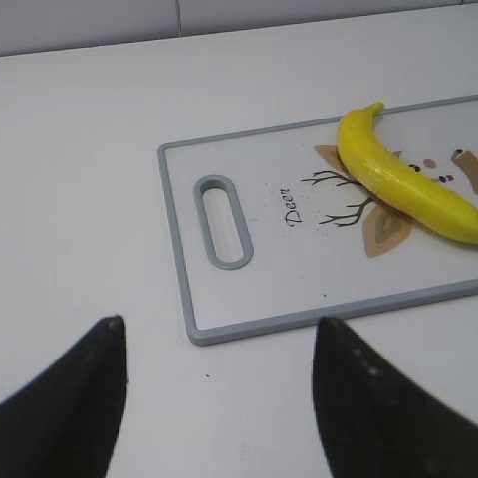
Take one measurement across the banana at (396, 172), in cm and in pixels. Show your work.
True size ≈ 15.9 cm
Endpoints: (346, 115), (457, 240)
Size in pixels = √((457 - 346)² + (240 - 115)²) = 167 px
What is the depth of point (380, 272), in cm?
40.4
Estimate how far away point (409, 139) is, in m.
0.503
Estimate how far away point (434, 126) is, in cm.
51.4
